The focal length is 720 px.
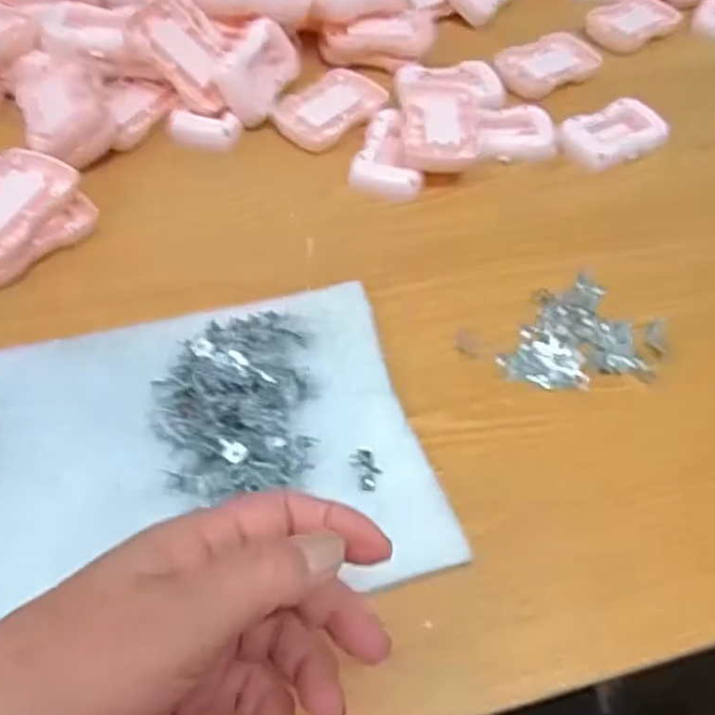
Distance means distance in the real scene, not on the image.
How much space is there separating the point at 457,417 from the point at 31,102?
0.382 m

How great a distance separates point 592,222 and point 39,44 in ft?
1.438

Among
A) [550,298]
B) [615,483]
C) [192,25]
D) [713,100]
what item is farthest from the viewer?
[713,100]

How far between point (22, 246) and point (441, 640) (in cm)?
34.1

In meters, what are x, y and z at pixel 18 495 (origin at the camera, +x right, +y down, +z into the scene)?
(-0.172, 0.070, 0.369)

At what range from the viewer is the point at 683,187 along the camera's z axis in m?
0.532

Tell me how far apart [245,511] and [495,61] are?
1.644 ft

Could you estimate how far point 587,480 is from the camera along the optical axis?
0.403m

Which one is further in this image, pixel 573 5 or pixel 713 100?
pixel 573 5

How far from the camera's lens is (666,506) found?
0.395 meters

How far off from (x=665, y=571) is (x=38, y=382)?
35.1 cm

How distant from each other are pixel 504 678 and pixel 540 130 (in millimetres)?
397

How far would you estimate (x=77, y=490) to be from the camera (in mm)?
371

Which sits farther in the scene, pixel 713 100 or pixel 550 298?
pixel 713 100

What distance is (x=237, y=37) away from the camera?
1.824 feet

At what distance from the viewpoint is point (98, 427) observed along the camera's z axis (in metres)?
0.389

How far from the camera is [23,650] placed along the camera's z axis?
20.8 centimetres

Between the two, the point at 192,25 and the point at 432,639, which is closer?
the point at 432,639

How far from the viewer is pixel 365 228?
1.638 ft

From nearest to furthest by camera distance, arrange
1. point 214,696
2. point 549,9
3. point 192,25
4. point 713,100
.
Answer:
point 214,696 < point 192,25 < point 713,100 < point 549,9

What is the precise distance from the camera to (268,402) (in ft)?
1.288

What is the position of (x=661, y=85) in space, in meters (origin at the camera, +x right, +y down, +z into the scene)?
(0.261, -0.233, 0.617)

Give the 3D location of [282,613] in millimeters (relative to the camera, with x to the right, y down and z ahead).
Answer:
(-29, 99, 284)
